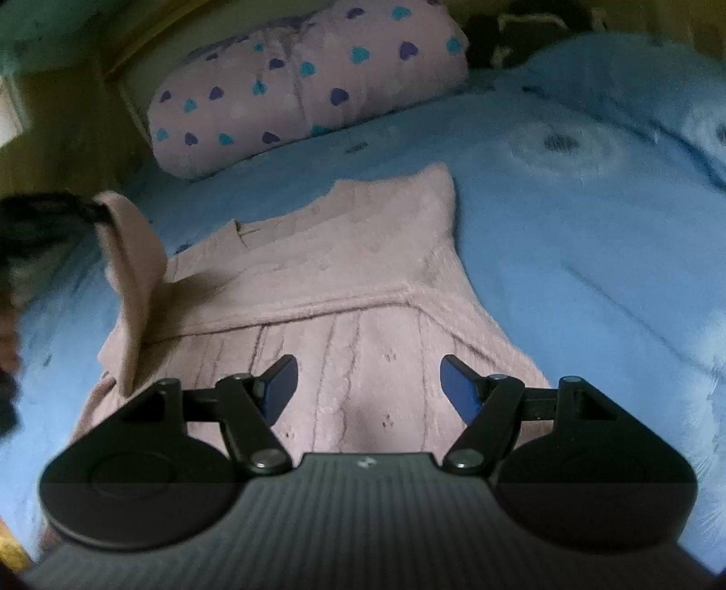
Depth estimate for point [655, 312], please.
Point [655, 312] sits about 6.4 in away.
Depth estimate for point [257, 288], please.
Point [257, 288] sits about 12.6 in away.
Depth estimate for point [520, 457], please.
Point [520, 457] sits about 2.1 in away.
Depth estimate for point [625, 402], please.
Point [625, 402] sits about 5.3 in away.
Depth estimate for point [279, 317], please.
Point [279, 317] sits about 10.8 in away.
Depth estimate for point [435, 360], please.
Point [435, 360] sits about 7.8 in away.
